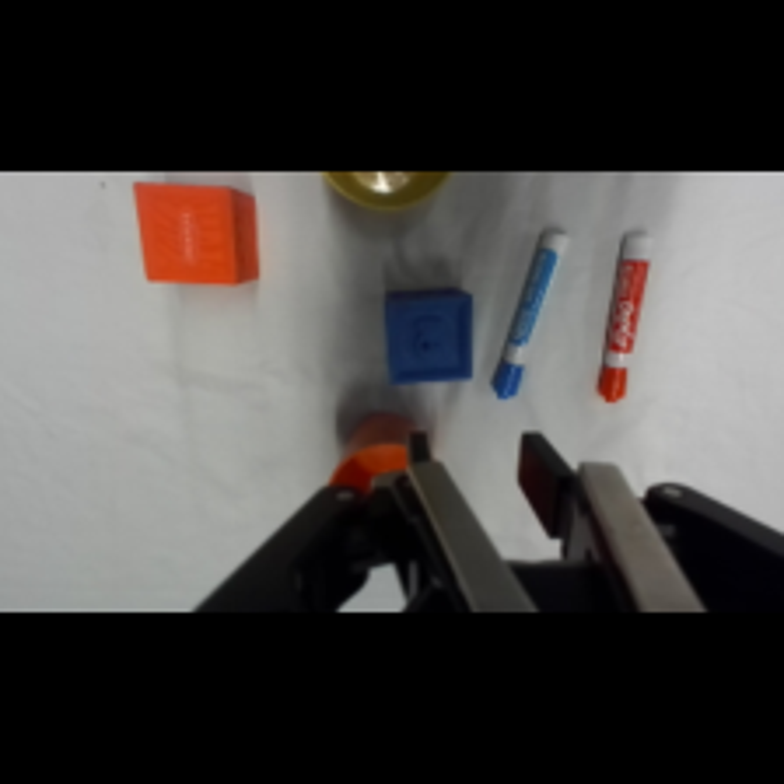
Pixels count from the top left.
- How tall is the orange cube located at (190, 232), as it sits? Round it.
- 0.05 m.
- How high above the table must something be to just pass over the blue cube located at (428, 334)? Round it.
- 0.05 m.
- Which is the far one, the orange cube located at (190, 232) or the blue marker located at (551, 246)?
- The blue marker.
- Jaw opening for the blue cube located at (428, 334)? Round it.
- 0.05 m.
